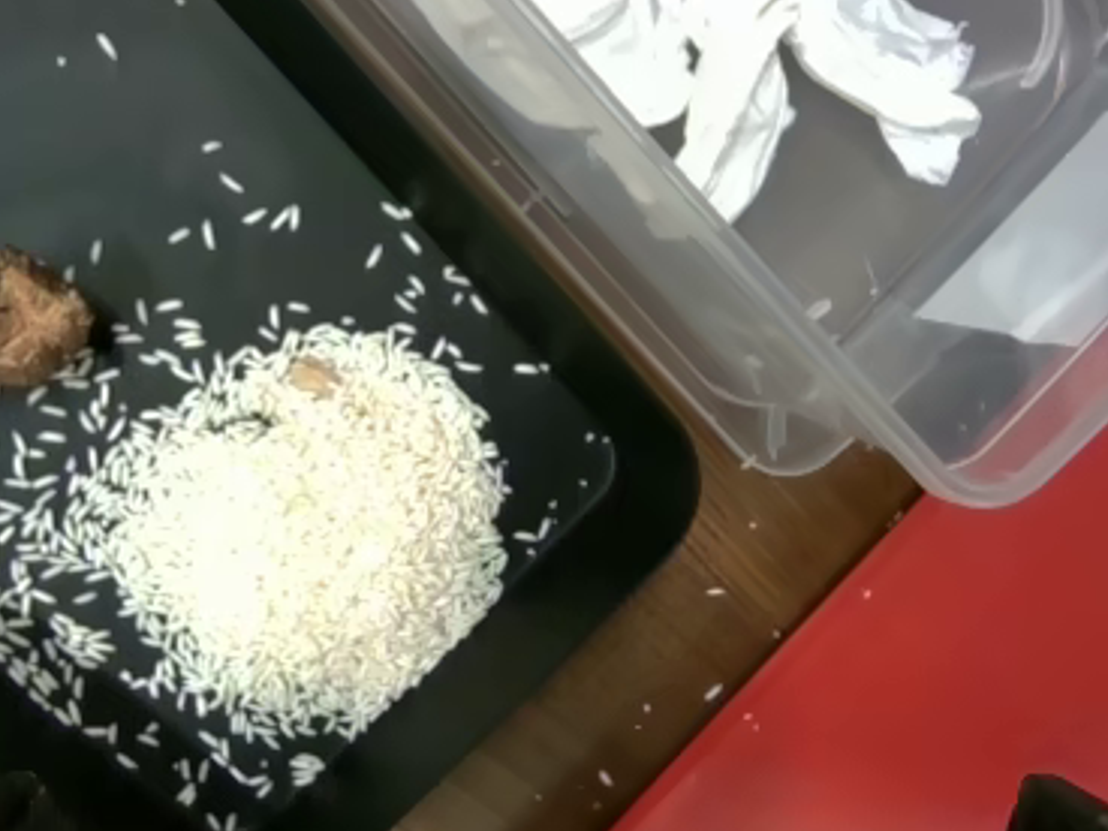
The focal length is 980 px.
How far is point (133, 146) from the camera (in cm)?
24.4
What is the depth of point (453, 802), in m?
0.301
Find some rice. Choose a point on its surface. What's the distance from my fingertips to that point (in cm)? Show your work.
Where the fingertips would meet: pixel (528, 827), depth ≈ 9.5 cm
Rice: pixel (311, 525), depth ≈ 27.1 cm
Forward = object depth - fingertip depth = 27.1 - 9.5 = 17.6 cm
Right of the fingertips ≈ -6.2 cm
Down from the fingertips ≈ -2.2 cm
Total distance = √(forward² + right² + down²) = √(17.6² + (-6.2)² + (-2.2)²) = 18.8 cm
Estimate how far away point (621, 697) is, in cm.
30.7
